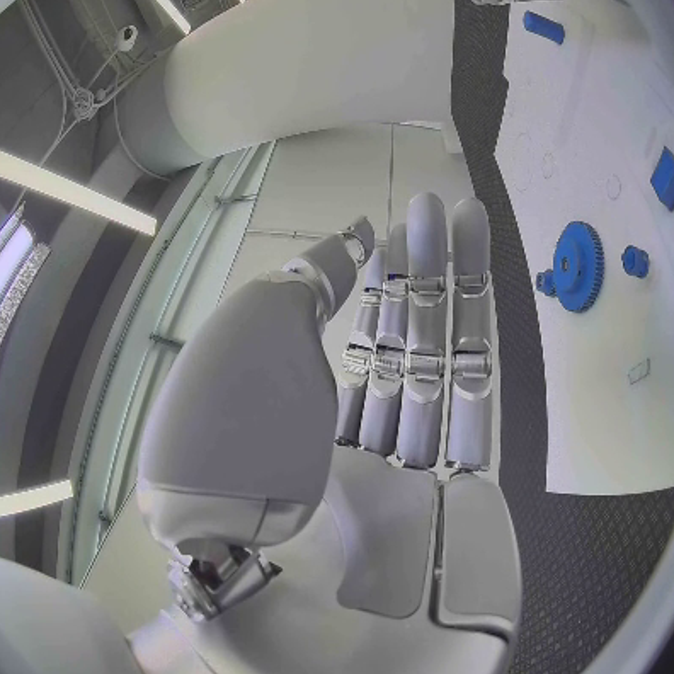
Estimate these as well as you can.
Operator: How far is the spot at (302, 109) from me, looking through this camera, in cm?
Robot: It's 102.8 centimetres away.
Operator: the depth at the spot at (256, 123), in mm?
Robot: It's 1107 millimetres away.
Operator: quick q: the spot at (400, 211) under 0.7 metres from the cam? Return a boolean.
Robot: false
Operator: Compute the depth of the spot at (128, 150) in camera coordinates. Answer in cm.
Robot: Depth: 111.1 centimetres.
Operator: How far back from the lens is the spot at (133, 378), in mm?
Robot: It's about 1194 millimetres away.
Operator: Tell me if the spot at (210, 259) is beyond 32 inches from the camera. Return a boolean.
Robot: true
